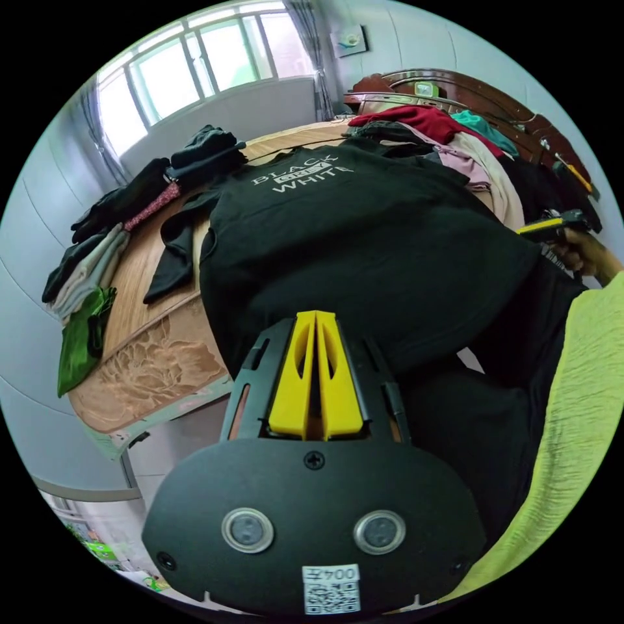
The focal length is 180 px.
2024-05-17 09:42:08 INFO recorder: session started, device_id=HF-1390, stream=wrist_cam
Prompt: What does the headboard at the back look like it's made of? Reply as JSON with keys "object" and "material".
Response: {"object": "headboard", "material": "dark polished wood"}

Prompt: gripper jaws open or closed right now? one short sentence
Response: The gripper's jaws are closed, or very nearly so.

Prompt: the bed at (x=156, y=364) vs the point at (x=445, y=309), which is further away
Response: bed at (x=156, y=364)

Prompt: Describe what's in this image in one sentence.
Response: A fisheye view of a bedroom where a gripper faces a bed with a dark printed top spread out on it and piles of clothes around it.

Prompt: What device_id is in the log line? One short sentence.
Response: The device_id is HF-1390.

